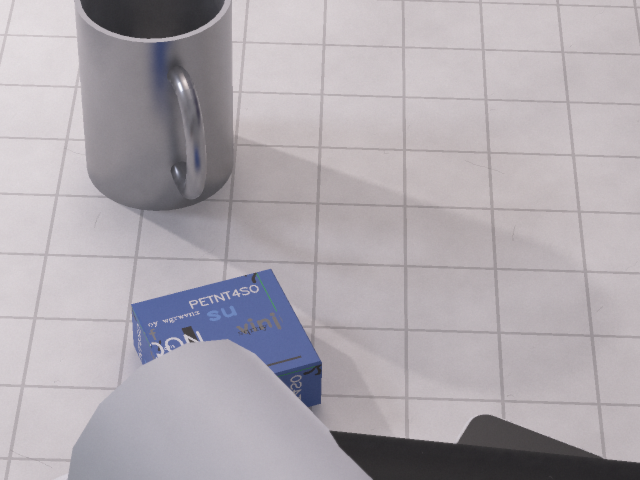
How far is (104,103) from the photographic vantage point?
3.417 ft

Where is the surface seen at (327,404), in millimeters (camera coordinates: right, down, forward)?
(4, 79, 980)

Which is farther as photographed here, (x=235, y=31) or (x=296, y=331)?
(x=235, y=31)

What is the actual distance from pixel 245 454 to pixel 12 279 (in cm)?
49.8

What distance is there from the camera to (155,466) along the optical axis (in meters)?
0.567

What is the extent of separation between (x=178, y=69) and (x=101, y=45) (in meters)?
0.040

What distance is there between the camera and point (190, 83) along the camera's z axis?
1.007 meters

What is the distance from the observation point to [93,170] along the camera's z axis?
3.562ft

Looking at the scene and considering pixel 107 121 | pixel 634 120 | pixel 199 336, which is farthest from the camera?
pixel 634 120

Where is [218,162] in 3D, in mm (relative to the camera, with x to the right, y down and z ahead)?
(-53, -41, 1080)

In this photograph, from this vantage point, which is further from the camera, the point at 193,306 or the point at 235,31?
the point at 235,31

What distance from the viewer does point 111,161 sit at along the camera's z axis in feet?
3.497

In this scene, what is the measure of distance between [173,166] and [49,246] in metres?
0.076

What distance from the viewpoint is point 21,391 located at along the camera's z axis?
3.224 feet

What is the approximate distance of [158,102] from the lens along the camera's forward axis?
3.381ft

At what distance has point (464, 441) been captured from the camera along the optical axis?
3.129ft

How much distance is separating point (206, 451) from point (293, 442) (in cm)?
2.4

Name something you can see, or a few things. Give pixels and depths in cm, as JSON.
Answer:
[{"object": "mug", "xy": [156, 99], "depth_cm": 102.9}]
